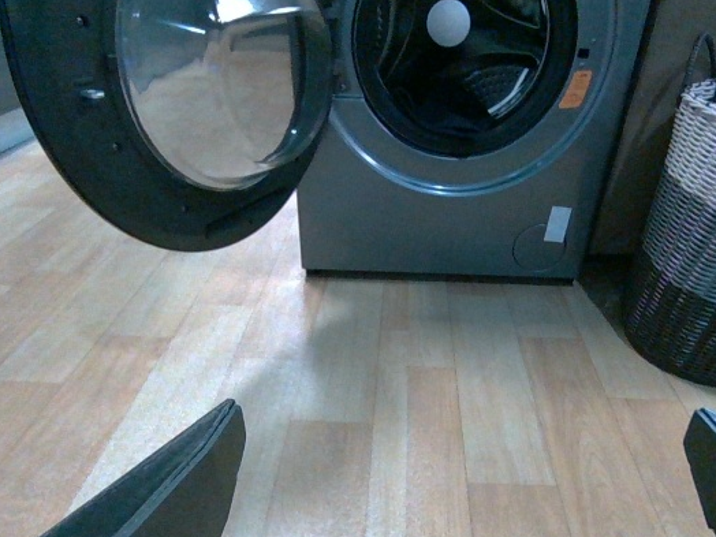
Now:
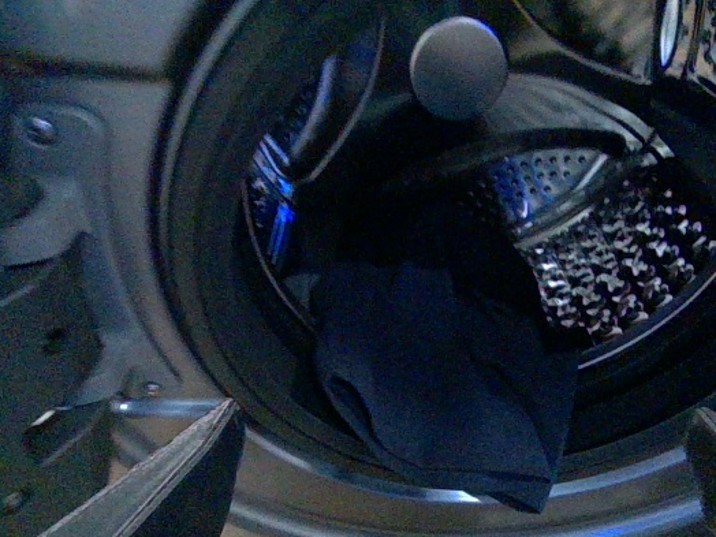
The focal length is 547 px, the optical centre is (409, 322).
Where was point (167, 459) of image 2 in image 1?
on the gripper
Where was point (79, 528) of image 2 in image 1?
on the gripper
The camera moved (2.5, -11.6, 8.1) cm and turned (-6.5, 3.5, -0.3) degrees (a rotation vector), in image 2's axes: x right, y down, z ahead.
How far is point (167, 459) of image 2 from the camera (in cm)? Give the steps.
In image 1: it moves with the camera, so can't triangulate
Depth by eye ≈ 8.0 cm
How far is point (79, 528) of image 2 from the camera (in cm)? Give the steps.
In image 1: it moves with the camera, so can't triangulate
Depth by eye ≈ 6.7 cm
